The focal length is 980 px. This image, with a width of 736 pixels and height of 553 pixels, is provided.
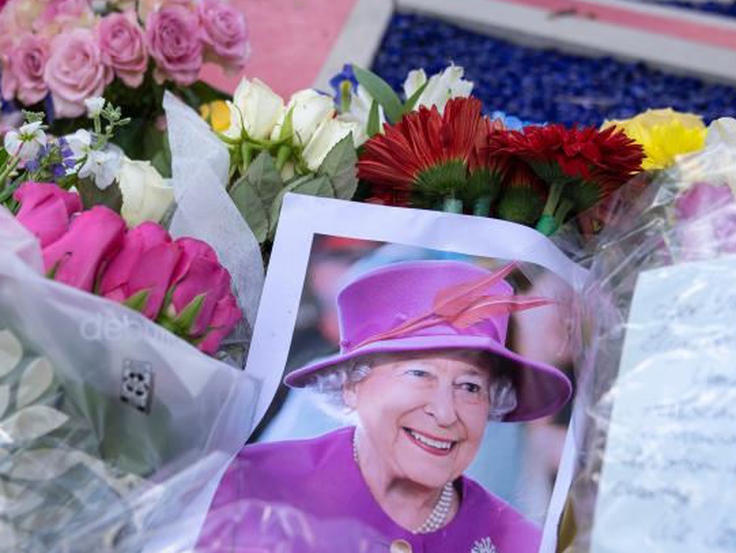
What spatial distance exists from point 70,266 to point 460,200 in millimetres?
354

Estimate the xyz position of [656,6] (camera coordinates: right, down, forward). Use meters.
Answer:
(0.85, -0.80, 3.00)

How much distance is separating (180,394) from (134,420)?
36mm

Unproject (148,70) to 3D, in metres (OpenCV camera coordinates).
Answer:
(-0.28, -0.26, 1.26)

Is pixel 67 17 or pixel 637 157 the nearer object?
pixel 637 157

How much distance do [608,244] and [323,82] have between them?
69.3 inches

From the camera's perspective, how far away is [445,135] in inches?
33.9

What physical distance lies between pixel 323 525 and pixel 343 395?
0.37ft

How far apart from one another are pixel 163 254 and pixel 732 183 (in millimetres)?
435

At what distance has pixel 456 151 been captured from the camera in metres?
0.86

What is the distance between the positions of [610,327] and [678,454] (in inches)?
5.0

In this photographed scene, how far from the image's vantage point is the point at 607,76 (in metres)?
2.61

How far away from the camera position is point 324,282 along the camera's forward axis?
81 centimetres

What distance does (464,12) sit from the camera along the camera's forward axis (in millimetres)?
2929

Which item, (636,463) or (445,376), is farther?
(445,376)

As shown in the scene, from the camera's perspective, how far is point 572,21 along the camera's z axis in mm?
2874

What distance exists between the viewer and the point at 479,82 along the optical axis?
2.53m

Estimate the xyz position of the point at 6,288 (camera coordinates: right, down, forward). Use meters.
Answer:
(-0.24, 0.01, 0.63)

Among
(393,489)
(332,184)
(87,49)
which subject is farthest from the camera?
(87,49)

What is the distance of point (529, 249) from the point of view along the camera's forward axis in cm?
81

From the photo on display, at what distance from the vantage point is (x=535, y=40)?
2809 mm

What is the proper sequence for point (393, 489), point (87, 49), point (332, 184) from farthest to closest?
point (87, 49), point (332, 184), point (393, 489)

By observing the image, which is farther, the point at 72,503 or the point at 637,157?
the point at 637,157
